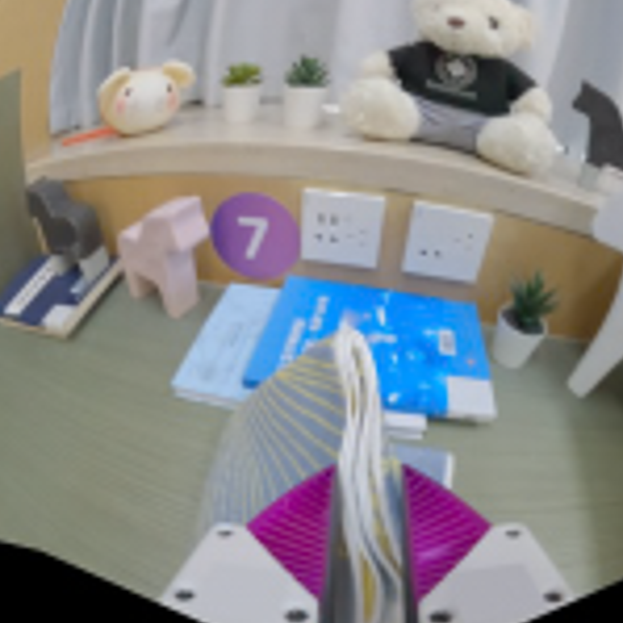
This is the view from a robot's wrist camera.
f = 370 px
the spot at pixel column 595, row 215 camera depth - 283 millimeters
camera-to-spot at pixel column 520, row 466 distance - 279 millimeters
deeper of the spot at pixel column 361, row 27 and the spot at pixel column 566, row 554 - the spot at pixel column 361, row 27
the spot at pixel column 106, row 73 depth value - 729 millimeters
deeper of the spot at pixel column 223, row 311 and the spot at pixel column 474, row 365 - the spot at pixel column 223, row 311
